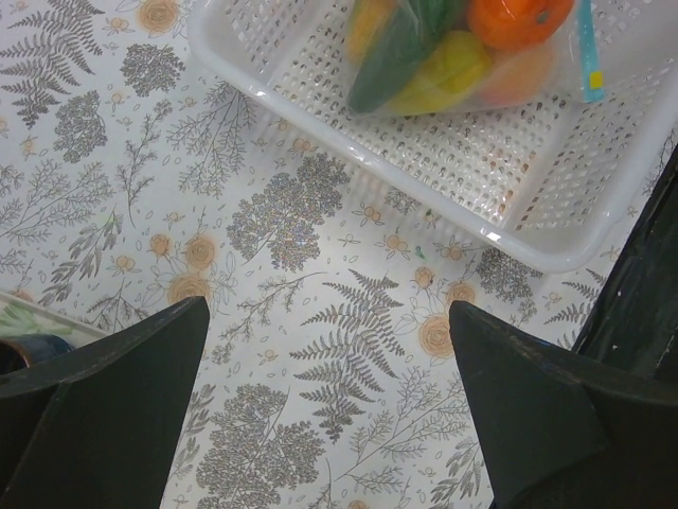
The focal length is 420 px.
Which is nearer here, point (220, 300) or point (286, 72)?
point (220, 300)

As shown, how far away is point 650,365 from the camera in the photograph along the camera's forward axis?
38.8 cm

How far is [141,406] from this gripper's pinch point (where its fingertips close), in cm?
6.9

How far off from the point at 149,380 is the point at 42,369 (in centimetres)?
2.7

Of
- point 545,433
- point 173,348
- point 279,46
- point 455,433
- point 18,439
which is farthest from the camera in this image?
point 279,46

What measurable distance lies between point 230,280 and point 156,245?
3.09 inches

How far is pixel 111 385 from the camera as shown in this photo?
0.283 feet

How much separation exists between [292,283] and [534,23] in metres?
0.28

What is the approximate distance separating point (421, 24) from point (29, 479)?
1.102 ft

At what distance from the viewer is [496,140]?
0.41 metres

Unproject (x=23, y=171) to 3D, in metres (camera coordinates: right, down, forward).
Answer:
(-0.298, -0.084, 0.398)

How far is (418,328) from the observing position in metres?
0.39

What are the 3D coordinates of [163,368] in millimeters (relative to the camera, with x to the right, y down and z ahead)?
(-46, 30, 113)

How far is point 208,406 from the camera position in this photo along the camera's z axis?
0.38 m

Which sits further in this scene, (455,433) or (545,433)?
(455,433)

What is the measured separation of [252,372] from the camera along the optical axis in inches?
14.96

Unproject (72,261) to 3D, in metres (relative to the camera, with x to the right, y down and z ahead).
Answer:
(-0.244, 0.003, 0.389)

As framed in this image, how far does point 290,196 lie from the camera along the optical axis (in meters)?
0.40

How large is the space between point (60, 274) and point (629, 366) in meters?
0.54

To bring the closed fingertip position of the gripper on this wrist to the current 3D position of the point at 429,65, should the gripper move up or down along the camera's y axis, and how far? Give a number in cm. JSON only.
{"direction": "up", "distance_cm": 17.1}

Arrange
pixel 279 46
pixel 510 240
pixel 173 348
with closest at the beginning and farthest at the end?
pixel 173 348, pixel 510 240, pixel 279 46

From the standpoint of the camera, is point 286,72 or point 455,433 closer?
point 455,433

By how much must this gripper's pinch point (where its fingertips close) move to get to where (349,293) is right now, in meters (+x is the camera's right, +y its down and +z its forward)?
(0.019, 0.015, 0.241)

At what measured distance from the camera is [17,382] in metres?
0.07

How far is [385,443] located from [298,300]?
0.15m

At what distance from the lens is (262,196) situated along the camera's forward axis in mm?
400

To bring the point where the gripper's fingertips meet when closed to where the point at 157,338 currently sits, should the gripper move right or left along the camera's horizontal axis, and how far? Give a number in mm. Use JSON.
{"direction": "left", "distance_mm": 44}
